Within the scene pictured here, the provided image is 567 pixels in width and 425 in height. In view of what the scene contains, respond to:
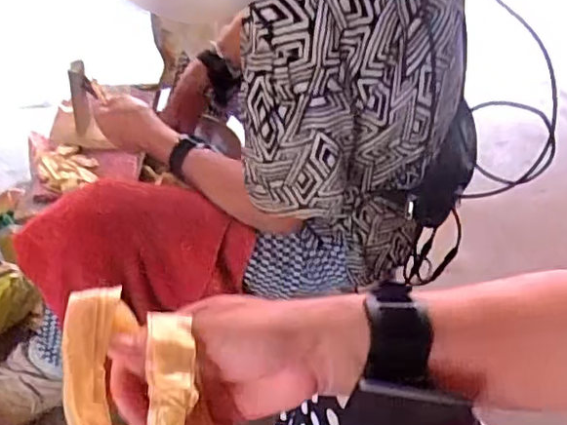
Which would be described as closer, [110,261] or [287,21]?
[287,21]

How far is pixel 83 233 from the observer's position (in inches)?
29.08

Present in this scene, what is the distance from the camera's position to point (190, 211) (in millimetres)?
765

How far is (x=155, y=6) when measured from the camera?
3.568ft

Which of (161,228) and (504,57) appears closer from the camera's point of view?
(161,228)

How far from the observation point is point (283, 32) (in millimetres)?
635

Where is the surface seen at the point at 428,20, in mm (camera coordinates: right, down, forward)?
(158, -201, 700)

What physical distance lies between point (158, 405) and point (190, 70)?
84.1cm

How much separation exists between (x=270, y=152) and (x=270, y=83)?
0.273ft

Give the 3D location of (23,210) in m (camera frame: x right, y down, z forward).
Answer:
(-0.386, 0.001, 0.932)

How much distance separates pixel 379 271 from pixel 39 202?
519mm

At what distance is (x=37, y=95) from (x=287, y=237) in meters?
1.280

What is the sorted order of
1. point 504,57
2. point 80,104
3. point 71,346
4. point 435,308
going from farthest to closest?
point 504,57
point 80,104
point 435,308
point 71,346

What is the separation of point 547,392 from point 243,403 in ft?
0.614

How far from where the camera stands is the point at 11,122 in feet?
6.472

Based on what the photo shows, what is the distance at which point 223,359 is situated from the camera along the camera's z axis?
312 mm

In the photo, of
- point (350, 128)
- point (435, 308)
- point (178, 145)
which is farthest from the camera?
point (178, 145)

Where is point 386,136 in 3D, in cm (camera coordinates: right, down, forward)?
(12.7, -8.8, 76.7)

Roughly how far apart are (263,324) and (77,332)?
9.4 cm

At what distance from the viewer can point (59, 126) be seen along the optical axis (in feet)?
3.637

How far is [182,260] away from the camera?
2.549ft

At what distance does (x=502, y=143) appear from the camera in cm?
155.6

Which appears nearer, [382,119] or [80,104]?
[382,119]
